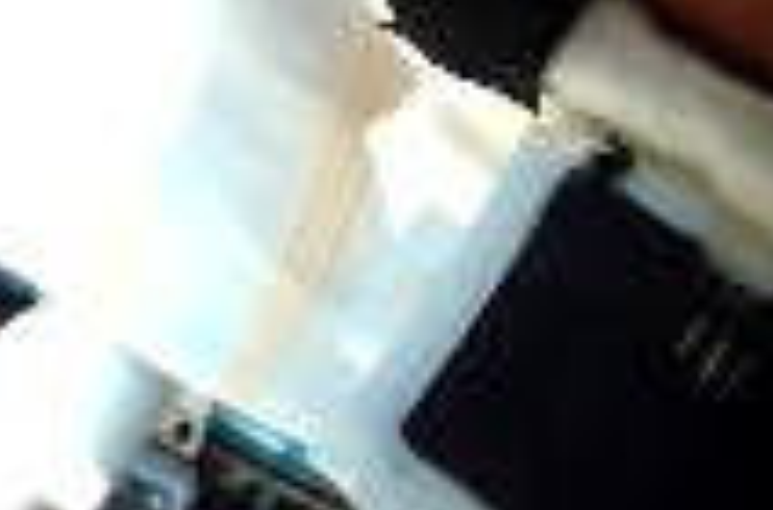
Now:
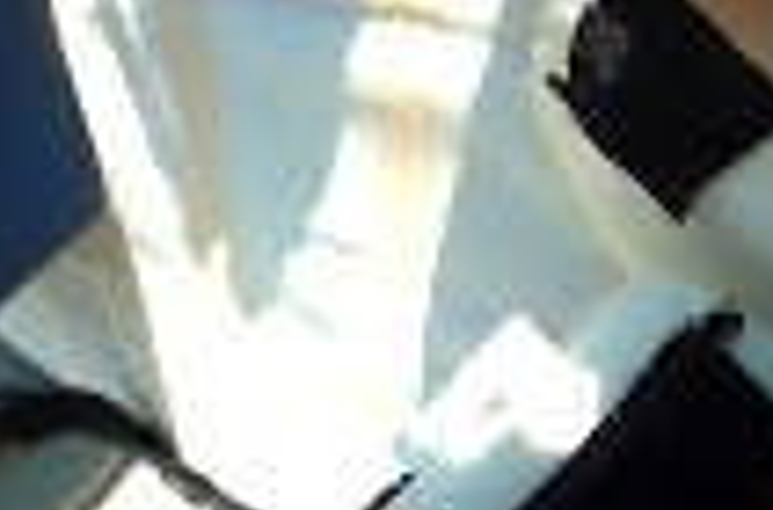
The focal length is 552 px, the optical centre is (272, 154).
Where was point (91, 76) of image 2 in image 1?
out of view
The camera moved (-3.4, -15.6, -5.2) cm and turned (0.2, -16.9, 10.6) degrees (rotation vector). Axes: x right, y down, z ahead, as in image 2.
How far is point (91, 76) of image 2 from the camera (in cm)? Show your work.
In image 1: out of view, so can't triangulate
Depth by eye ≈ 18.4 cm
